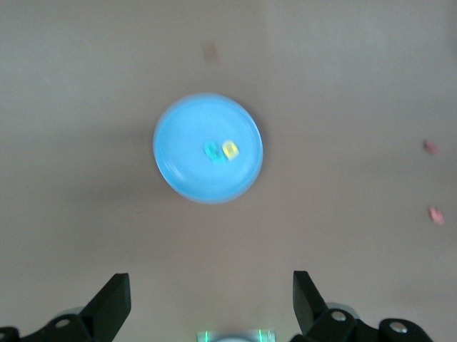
Planning a pinch grasp on the blue plate: how wide is it? Reply in plain English.
Looks like 19.7 centimetres.
